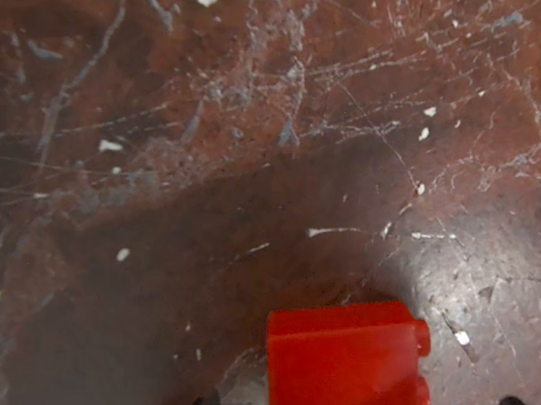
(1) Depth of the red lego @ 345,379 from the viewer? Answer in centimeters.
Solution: Approx. 10.5 cm.
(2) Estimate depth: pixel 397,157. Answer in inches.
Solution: Approx. 4.4 in.
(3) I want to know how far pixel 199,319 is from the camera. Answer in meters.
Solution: Approx. 0.120 m.
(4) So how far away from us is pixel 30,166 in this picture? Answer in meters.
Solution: Approx. 0.114 m.
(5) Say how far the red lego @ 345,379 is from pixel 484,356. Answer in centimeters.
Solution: Approx. 4.9 cm.
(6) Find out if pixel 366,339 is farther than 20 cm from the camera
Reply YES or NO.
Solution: NO.
